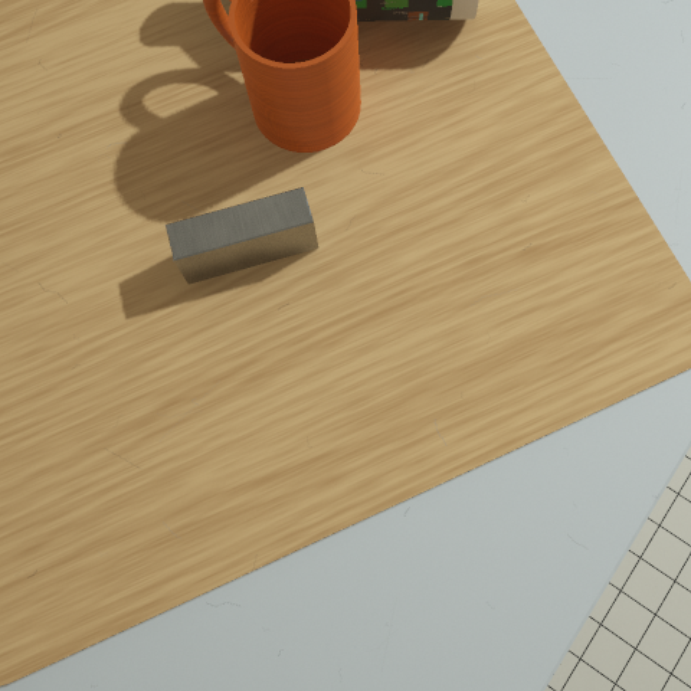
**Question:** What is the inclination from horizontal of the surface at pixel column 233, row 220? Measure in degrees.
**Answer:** 0

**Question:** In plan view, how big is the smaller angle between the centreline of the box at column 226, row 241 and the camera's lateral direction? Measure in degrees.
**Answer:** 16

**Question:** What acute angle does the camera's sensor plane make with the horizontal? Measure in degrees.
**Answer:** 18

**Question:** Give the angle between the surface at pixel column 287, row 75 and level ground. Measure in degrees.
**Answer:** 89

